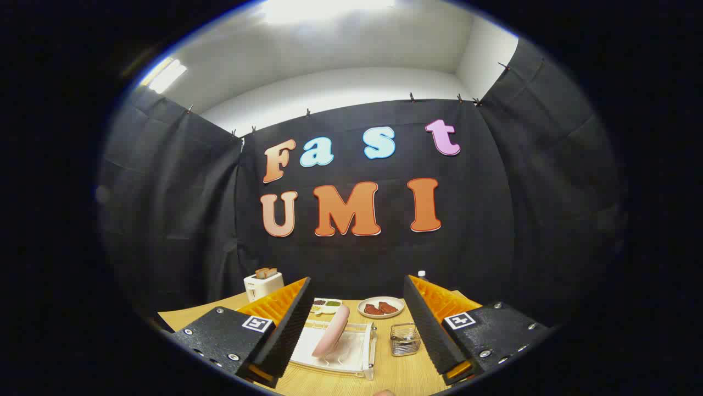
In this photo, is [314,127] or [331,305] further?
[314,127]

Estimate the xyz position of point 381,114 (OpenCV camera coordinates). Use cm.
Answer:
(16.7, -68.9, 105.3)

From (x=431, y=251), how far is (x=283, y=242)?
0.810 m

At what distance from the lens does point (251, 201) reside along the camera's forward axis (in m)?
1.081

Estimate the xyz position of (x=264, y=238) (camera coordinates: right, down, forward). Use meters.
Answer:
(-0.576, 0.239, 1.001)

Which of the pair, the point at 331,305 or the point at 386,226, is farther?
the point at 386,226

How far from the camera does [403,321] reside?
1.658 ft

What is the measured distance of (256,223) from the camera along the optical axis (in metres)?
1.037

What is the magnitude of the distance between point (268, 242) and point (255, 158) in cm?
73.3

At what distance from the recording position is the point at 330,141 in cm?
106.5

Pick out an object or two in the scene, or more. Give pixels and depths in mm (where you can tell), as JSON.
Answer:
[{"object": "white dish rack", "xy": [357, 360]}, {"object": "white toaster", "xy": [262, 285], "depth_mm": 594}, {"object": "white bottle cap", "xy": [422, 273], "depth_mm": 640}, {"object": "small divided dish", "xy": [327, 305], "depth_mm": 677}, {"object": "small wire basket", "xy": [405, 339]}, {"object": "pink plate", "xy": [332, 331]}]

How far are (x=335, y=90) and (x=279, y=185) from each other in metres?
1.277

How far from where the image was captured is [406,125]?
0.995 m

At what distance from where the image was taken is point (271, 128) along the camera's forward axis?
4.032ft

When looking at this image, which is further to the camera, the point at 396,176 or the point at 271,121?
the point at 271,121

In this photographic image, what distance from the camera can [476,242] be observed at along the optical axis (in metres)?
0.755

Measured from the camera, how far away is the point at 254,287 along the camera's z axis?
0.575 m

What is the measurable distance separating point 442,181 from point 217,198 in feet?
4.627
